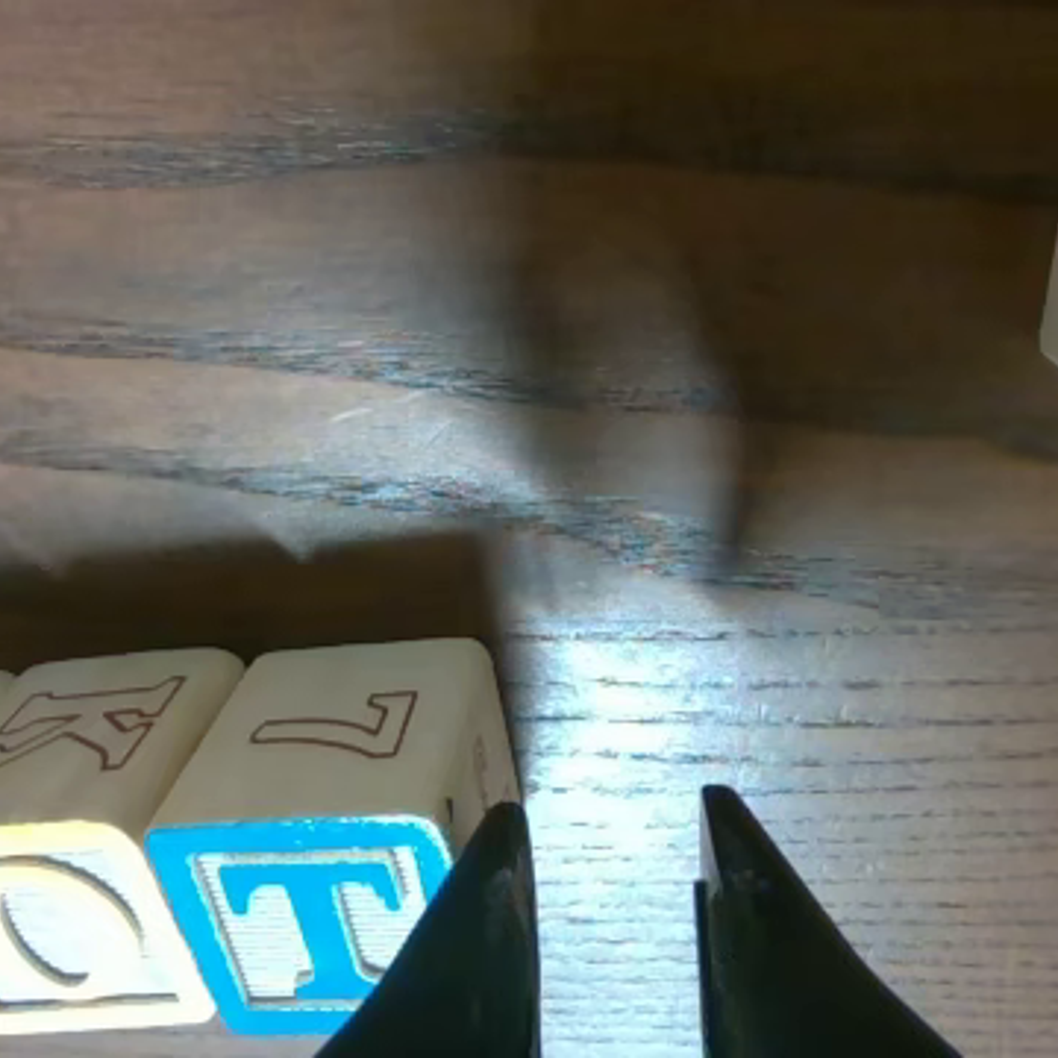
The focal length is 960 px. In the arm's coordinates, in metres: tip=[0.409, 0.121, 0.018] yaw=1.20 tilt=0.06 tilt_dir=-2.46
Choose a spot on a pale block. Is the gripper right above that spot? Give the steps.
Pale block: pixel (13, 827)
Where the gripper would land: (598, 718)
Offset right in the image ~ -0.055 m
Offset up in the image ~ 0.006 m (as if seen from straight overhead; perspective puts the point's pixel below the landing spot)
Image right, in the arm's axes = (cos(yaw), sin(yaw)) = (cos(1.20), sin(1.20)) = (0.362, 0.932)
Image up, in the arm's axes = (-sin(yaw), cos(yaw)) = (-0.932, 0.362)
Move = offset right * image right + offset up * image up = -0.055 * (0.362, 0.932) + 0.006 * (-0.932, 0.362) = (-0.026, -0.049) m
Goal = tip + move = (0.409, 0.121) + (-0.026, -0.049) = (0.383, 0.072) m
Distance to move = sqrt((-0.026)**2 + (-0.049)**2) = 0.055 m
Lined up (within 0.02 m)? 0.055 >= 0.02, so no
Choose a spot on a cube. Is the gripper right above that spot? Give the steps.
Cube: pixel (345, 777)
Where the gripper would land: (598, 718)
Offset right in the image ~ -0.023 m
Offset up in the image ~ 0.010 m (as if seen from straight overhead; perspective puts the point's pixel below the landing spot)
Image right, in the arm's axes = (cos(yaw), sin(yaw)) = (cos(1.20), sin(1.20)) = (0.362, 0.932)
Image up, in the arm's axes = (-sin(yaw), cos(yaw)) = (-0.932, 0.362)
Move = offset right * image right + offset up * image up = -0.023 * (0.362, 0.932) + 0.010 * (-0.932, 0.362) = (-0.018, -0.018) m
Goal = tip + move = (0.409, 0.121) + (-0.018, -0.018) = (0.391, 0.103) m
Distance to move = sqrt((-0.018)**2 + (-0.018)**2) = 0.025 m
Lined up (within 0.02 m)? 0.025 >= 0.02, so no
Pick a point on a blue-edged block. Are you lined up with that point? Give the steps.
Blue-edged block: pixel (298, 894)
Where the gripper would land: (598, 718)
Offset right in the image ~ -0.027 m
Offset up in the image ~ 0.000 m
Image right, in the arm's axes = (cos(yaw), sin(yaw)) = (cos(1.20), sin(1.20)) = (0.362, 0.932)
Image up, in the arm's axes = (-sin(yaw), cos(yaw)) = (-0.932, 0.362)
Move = offset right * image right + offset up * image up = -0.027 * (0.362, 0.932) + 0.000 * (-0.932, 0.362) = (-0.010, -0.025) m
Goal = tip + move = (0.409, 0.121) + (-0.010, -0.025) = (0.399, 0.096) m
Distance to move = sqrt((-0.010)**2 + (-0.025)**2) = 0.027 m
Lined up (within 0.02 m)? 0.027 >= 0.02, so no
